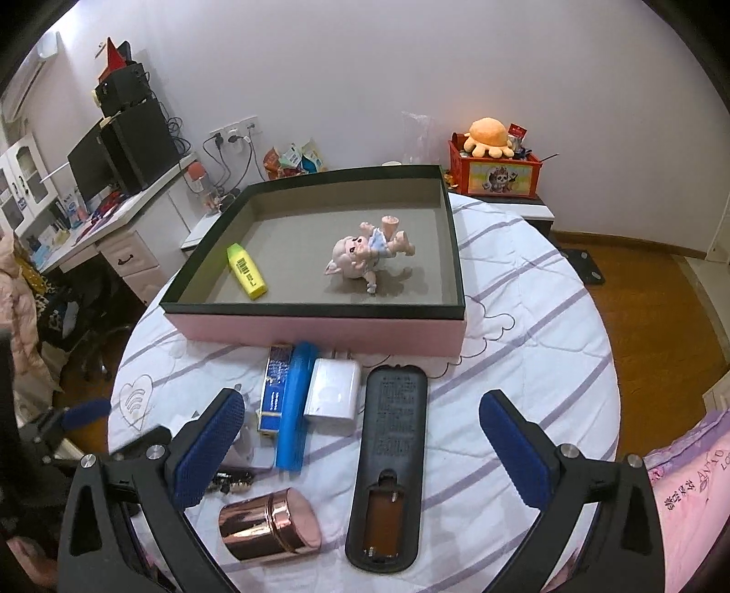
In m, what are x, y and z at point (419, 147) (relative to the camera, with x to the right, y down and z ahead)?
(0.224, -0.631, 0.923)

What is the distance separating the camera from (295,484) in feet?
0.56

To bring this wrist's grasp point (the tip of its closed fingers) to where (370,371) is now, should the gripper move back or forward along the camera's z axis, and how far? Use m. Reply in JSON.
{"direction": "forward", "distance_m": 0.083}

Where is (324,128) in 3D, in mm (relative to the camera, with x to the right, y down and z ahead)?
(-146, -754, 967)

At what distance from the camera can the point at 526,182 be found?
0.84 metres

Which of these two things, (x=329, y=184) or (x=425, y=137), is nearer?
(x=329, y=184)

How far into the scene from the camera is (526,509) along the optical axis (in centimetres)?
12.7

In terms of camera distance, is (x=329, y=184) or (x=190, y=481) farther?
(x=329, y=184)

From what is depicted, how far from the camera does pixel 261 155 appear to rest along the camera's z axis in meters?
1.07

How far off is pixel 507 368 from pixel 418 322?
0.280 ft

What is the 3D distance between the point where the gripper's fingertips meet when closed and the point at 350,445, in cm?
8.2

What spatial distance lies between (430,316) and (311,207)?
280mm

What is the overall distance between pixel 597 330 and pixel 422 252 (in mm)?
203

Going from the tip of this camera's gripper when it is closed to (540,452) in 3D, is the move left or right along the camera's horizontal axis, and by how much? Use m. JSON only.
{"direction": "right", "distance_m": 0.052}

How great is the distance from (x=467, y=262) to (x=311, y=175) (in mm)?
237

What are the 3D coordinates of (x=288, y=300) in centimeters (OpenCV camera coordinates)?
(-7.4, -1.2, 28.2)

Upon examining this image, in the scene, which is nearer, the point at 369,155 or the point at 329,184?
the point at 329,184

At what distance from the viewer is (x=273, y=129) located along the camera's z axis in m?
0.97

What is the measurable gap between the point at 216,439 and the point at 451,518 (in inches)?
5.91

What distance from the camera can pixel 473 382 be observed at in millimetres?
197

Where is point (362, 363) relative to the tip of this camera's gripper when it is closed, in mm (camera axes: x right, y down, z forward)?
(0, 5, 98)

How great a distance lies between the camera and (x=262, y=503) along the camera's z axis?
134 mm

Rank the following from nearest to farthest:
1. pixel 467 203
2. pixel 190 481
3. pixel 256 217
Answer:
1. pixel 190 481
2. pixel 467 203
3. pixel 256 217

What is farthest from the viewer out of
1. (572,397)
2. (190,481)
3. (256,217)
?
(256,217)

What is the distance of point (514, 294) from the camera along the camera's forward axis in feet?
0.79

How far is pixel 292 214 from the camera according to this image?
390 mm

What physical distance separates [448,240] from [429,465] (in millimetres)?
203
